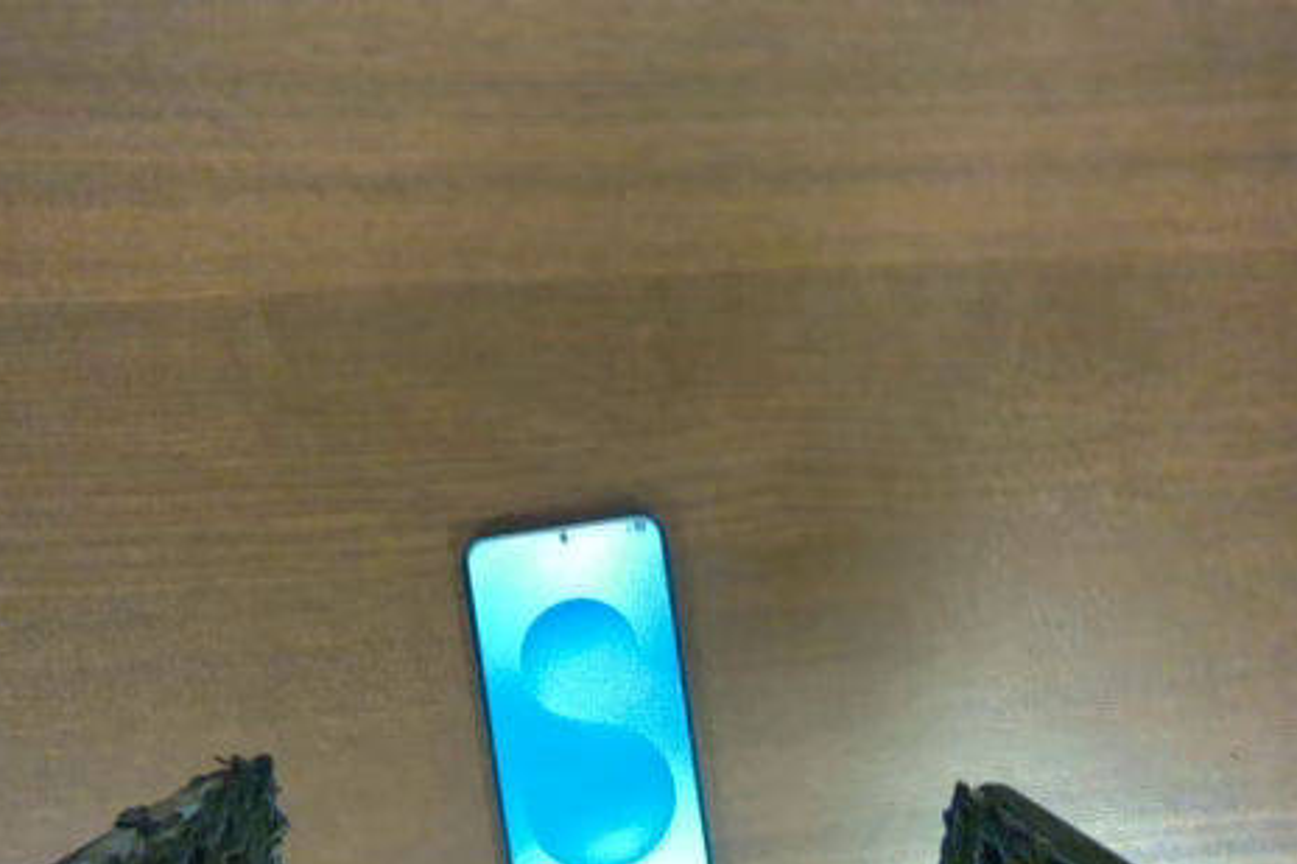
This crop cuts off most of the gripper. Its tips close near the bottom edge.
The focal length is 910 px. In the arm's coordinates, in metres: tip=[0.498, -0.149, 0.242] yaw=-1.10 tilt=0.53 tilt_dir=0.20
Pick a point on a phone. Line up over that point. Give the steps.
Phone: at (574, 602)
Spot straight below the gripper: (519, 633)
Gap right in the picture ≈ 0.020 m
Gap up in the picture ≈ 0.012 m
Picture right, in the arm's axes = (cos(yaw), sin(yaw)) = (cos(-1.10), sin(-1.10)) = (0.454, -0.891)
Picture up, in the arm's axes = (-sin(yaw), cos(yaw)) = (0.891, 0.454)
Move = gap right · picture right + gap up · picture up = 0.020 · (0.454, -0.891) + 0.012 · (0.891, 0.454) = (0.020, -0.012) m
Target = tip + move = (0.498, -0.149) + (0.020, -0.012) = (0.518, -0.161) m
Length of the move = √(0.020² + (-0.012)²) = 0.023 m
Lined up before moving (within 0.02 m)? 0.023 ≥ 0.02, so no
